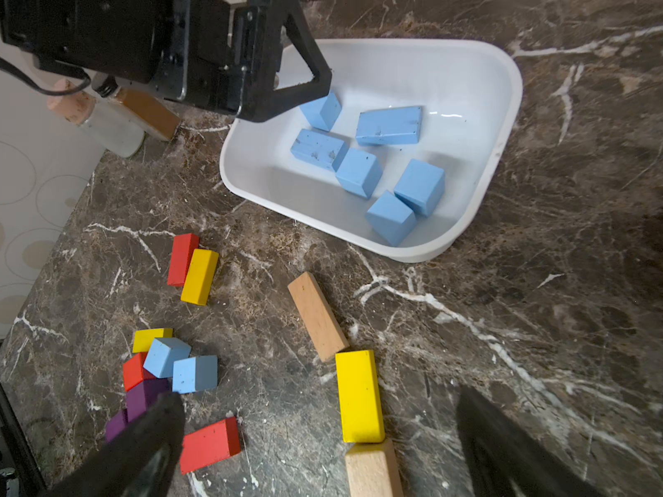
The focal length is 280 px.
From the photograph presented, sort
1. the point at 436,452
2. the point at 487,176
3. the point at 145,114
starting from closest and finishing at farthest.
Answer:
the point at 487,176 < the point at 436,452 < the point at 145,114

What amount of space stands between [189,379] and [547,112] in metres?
0.389

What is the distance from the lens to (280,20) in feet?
0.439

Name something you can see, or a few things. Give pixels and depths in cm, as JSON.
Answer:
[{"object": "yellow block", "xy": [147, 338], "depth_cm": 32.3}, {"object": "tan wooden bar", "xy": [317, 316], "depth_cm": 25.1}, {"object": "yellow bar", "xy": [358, 396], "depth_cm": 22.0}, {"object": "purple cube", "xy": [145, 396], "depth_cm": 28.2}, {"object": "red cube", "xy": [132, 370], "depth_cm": 29.6}, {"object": "marble table", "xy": [568, 301], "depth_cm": 20.2}]

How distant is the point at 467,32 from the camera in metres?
0.290

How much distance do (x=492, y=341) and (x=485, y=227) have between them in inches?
3.28

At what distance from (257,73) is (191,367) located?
25.2cm

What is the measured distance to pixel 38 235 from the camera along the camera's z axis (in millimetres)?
520

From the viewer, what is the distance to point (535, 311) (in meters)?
0.207

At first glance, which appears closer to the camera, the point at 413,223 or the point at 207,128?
the point at 413,223

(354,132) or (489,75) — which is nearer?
(489,75)

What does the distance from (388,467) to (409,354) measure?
0.074 metres

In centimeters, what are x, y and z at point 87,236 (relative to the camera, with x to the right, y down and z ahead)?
(-41.9, -1.9, 45.6)

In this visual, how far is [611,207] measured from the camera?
20.8 centimetres

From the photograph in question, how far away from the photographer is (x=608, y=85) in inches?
9.04

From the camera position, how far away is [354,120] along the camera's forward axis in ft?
1.009

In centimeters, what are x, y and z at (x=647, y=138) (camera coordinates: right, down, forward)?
(22.8, -7.4, 21.1)

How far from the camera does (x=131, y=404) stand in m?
0.284
